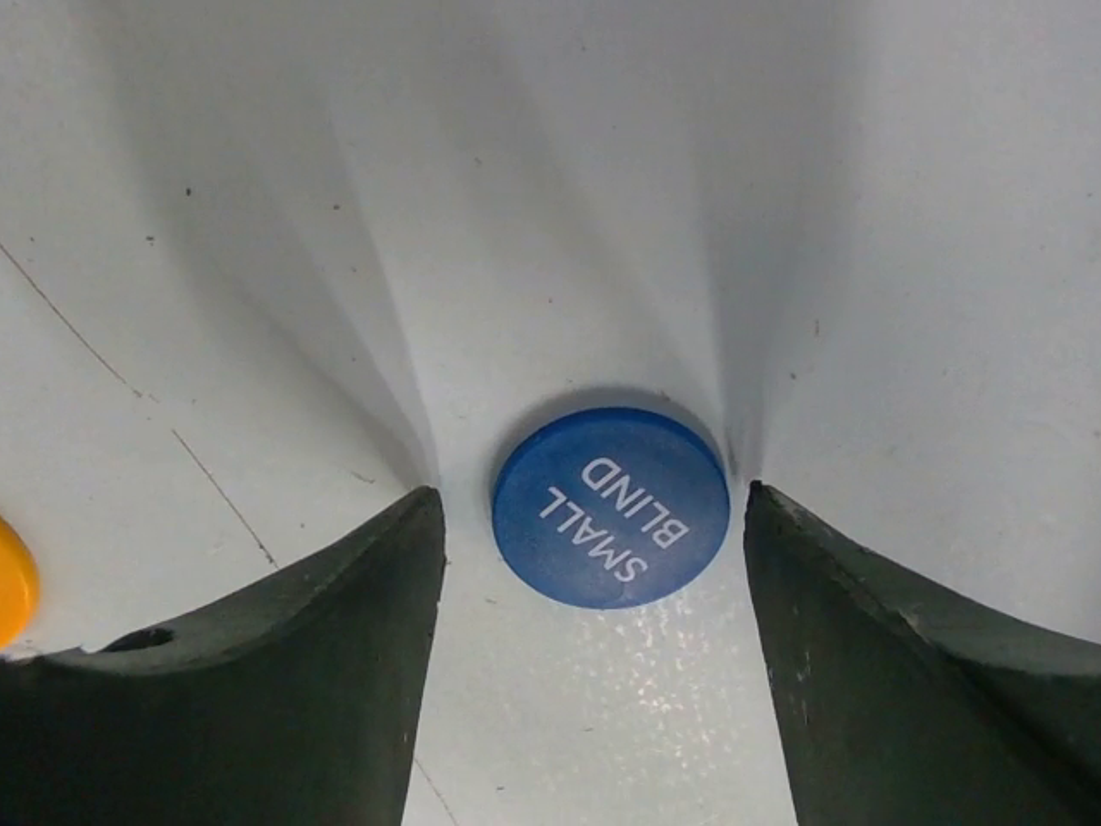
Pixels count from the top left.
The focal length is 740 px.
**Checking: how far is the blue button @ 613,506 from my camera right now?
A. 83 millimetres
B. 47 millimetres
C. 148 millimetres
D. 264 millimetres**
C

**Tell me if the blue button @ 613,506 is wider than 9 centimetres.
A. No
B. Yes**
A

